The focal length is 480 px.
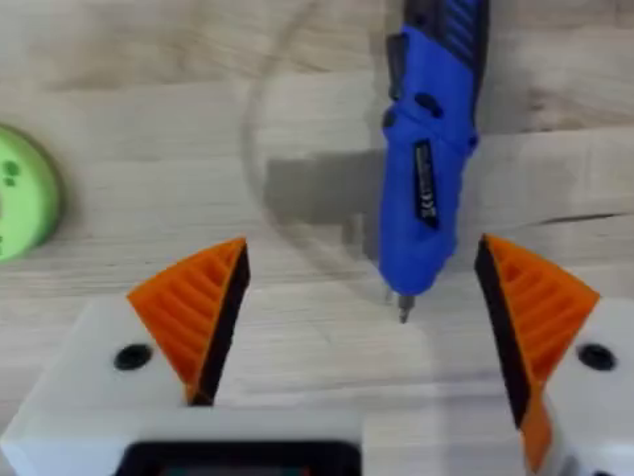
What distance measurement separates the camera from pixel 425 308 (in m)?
0.337

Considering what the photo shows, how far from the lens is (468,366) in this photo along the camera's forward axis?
1.147 ft

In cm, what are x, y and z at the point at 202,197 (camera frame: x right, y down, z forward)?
(-7.4, -2.7, 32.3)

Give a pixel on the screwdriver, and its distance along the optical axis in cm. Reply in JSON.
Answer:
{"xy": [427, 146], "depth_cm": 25.9}

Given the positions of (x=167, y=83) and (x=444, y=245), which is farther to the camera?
(x=167, y=83)

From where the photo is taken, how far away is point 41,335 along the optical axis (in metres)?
0.367

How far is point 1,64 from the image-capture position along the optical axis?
1.008 ft

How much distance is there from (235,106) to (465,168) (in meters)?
0.150

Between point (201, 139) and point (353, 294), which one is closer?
point (201, 139)

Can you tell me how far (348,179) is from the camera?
0.311m

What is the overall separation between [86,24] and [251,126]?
4.40 inches

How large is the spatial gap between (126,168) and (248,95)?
9.4 centimetres

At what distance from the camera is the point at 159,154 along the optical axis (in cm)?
31.6

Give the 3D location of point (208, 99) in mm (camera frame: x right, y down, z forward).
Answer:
(-67, -85, 303)

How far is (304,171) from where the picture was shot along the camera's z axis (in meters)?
0.312

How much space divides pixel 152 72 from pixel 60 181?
0.317ft

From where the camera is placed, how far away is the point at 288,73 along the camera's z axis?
0.963 ft
